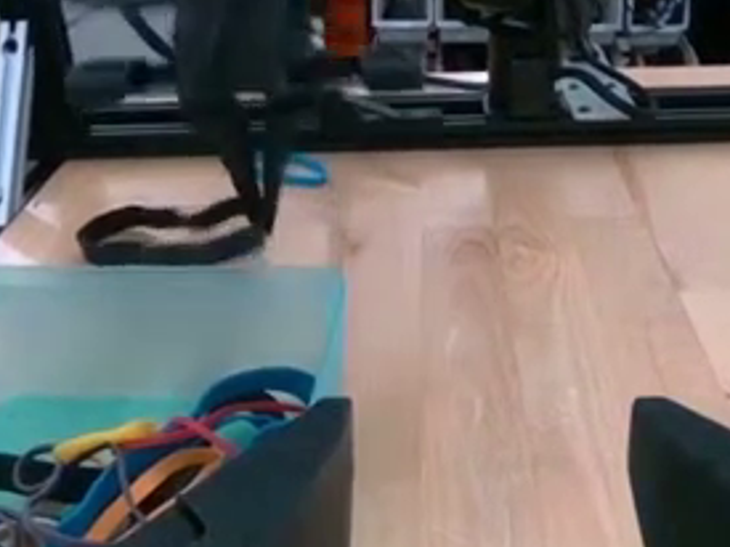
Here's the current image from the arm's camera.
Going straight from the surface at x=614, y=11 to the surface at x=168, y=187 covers 179 cm.
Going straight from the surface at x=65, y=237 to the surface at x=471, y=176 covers 28 cm.
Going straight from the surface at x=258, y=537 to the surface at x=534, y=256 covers 45 cm.
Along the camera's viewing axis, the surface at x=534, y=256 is 51 cm out.
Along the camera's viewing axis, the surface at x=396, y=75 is 45 cm out.
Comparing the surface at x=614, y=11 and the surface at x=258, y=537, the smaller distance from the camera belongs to the surface at x=258, y=537.
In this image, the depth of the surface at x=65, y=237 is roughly 57 cm.
